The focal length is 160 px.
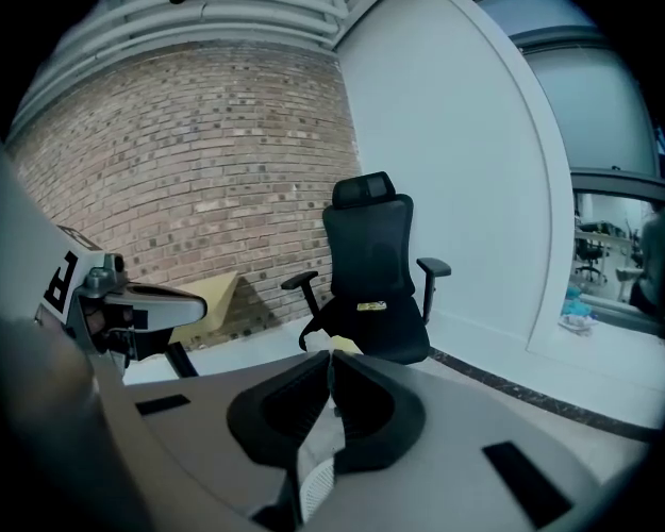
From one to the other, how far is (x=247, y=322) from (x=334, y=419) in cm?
68.4

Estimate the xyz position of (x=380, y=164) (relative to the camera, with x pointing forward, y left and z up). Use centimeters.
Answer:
(93.1, -31.1, 66.7)

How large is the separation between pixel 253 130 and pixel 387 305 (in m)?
1.22

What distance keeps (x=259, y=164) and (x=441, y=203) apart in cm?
97.0

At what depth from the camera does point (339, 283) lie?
0.94 m

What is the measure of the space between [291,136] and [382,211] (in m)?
0.72

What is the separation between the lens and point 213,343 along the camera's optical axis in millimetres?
721

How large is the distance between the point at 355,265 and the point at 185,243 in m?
0.91

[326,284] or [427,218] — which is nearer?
[427,218]

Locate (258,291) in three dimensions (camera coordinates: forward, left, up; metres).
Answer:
(0.837, 0.414, -0.137)

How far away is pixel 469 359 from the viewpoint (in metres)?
0.63

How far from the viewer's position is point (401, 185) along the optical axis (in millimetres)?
843

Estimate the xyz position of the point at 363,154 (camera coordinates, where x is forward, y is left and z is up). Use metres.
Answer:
(1.031, -0.222, 0.813)

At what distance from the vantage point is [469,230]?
23.07 inches

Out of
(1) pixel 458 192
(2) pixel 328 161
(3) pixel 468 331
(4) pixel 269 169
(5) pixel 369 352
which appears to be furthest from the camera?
(2) pixel 328 161

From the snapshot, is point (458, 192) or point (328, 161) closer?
point (458, 192)

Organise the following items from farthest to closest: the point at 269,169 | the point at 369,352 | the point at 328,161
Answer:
1. the point at 328,161
2. the point at 269,169
3. the point at 369,352

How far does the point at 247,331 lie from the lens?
819mm

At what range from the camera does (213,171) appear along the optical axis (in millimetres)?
647

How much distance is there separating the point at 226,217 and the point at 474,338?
141.5 cm

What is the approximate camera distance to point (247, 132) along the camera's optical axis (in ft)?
2.27

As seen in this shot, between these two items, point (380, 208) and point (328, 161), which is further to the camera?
point (328, 161)

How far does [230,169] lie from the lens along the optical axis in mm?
689
